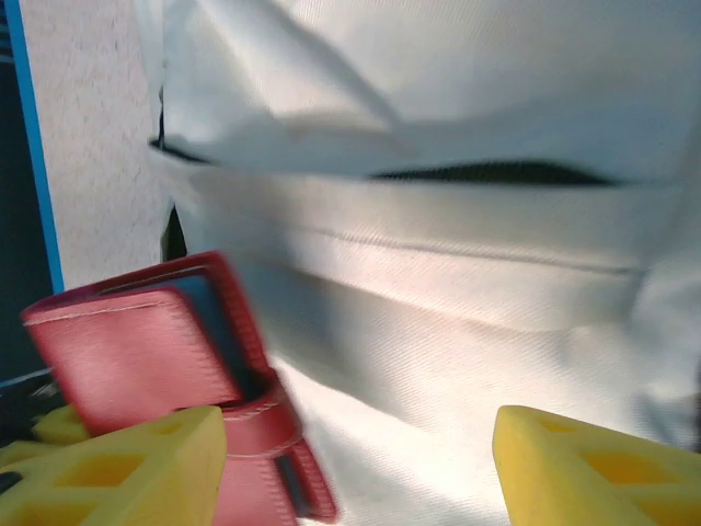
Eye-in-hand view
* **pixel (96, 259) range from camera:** 48.1 centimeters
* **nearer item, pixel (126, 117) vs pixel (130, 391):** pixel (130, 391)
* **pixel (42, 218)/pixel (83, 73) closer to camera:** pixel (83, 73)
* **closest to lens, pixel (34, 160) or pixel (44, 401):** pixel (44, 401)
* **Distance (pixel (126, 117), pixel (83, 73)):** 9.2 centimeters
